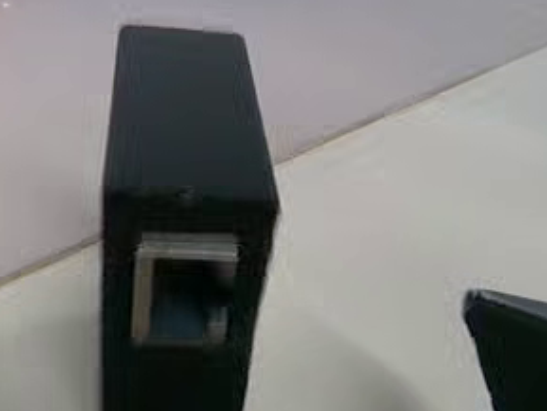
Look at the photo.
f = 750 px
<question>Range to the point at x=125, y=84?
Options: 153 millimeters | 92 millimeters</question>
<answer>92 millimeters</answer>
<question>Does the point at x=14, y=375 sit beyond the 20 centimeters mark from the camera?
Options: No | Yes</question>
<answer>No</answer>
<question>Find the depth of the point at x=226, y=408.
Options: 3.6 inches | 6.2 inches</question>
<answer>3.6 inches</answer>
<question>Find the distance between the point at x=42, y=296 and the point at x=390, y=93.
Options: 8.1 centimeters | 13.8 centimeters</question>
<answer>13.8 centimeters</answer>
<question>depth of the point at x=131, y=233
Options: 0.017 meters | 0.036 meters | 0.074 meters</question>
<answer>0.074 meters</answer>
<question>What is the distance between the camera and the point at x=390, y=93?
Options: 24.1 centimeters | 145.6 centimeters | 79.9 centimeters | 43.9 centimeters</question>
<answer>24.1 centimeters</answer>
